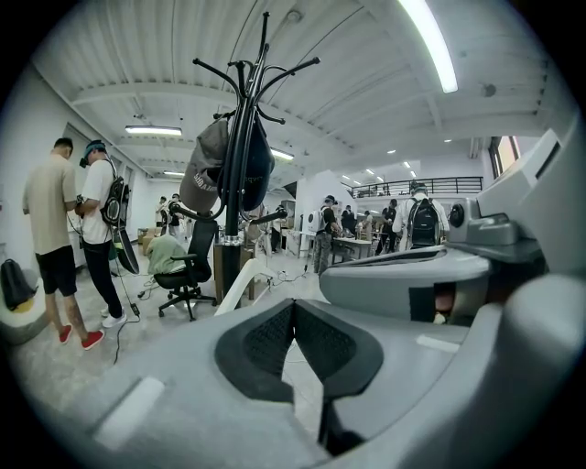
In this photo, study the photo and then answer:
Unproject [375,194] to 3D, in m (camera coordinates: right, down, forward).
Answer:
(2.918, -1.341, 4.386)

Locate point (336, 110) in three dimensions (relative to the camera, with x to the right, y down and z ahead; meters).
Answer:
(0.733, -2.077, 1.840)

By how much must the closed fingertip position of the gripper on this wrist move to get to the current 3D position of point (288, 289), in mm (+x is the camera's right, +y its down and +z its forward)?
(-80, 888, 2054)

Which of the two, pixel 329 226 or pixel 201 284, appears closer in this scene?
pixel 201 284

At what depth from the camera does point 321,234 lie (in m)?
2.852

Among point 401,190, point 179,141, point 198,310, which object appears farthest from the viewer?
point 401,190

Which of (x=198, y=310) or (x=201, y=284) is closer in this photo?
(x=198, y=310)

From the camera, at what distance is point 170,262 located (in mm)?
1170

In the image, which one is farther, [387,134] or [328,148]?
[328,148]

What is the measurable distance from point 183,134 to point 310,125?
9.550 ft

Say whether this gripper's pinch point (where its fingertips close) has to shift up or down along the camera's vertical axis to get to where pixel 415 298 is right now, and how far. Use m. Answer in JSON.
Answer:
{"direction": "up", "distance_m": 0.024}

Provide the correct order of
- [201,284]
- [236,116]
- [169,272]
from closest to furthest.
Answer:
1. [236,116]
2. [169,272]
3. [201,284]

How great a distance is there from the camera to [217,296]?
4.948 ft

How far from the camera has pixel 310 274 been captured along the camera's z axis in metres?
2.937

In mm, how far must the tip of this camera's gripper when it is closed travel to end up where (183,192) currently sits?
444

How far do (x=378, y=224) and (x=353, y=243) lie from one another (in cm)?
185.0

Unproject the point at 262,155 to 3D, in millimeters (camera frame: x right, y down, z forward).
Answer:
(-89, -221, 361)

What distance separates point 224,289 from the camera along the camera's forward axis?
1.100 ft

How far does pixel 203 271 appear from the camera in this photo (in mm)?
1393

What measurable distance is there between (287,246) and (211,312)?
321.2 centimetres

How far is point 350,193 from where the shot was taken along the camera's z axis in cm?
486.8

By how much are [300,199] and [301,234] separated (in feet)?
4.445

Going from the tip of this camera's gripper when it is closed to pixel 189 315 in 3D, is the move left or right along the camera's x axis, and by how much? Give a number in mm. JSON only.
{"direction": "left", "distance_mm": 1098}

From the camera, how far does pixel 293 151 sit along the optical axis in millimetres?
3457

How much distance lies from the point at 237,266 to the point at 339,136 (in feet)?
11.087

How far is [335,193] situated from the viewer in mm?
4592

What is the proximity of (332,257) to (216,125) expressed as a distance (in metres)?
3.287
